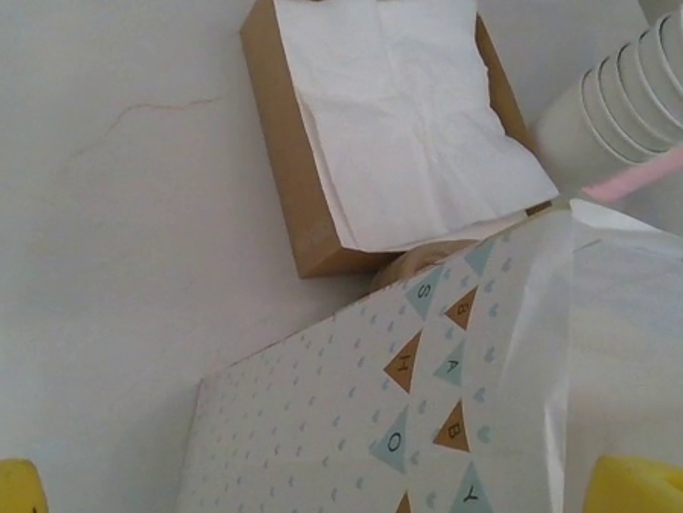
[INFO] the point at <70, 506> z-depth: 295 millimeters
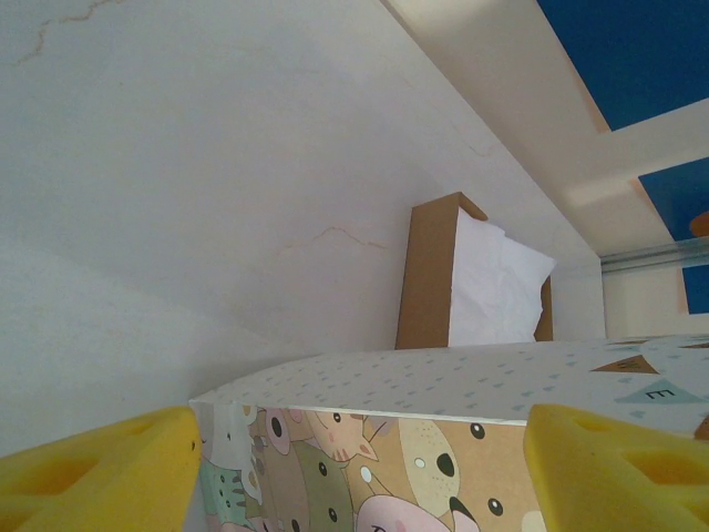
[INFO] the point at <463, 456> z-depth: 126 millimeters
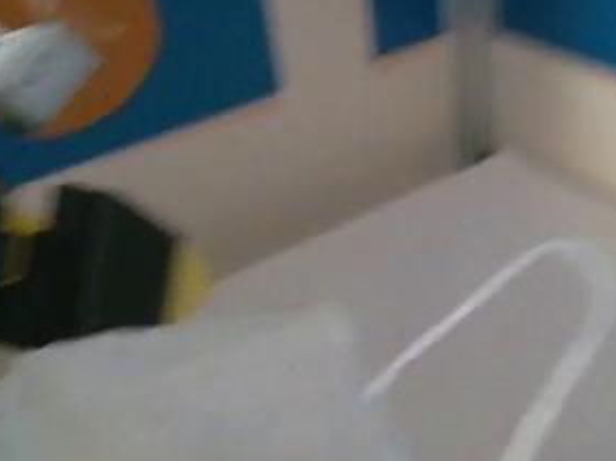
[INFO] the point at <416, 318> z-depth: 727 millimeters
